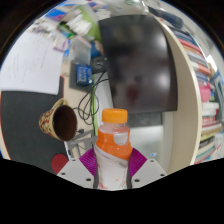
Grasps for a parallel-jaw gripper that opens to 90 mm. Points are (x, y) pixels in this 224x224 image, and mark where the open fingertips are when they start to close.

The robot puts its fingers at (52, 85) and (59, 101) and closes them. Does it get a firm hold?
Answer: No

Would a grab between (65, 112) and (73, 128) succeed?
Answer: No

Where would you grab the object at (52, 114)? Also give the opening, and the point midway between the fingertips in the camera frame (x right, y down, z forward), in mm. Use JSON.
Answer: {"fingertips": [[44, 134], [58, 102]], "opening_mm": 90, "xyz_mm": [-144, 13, 169]}

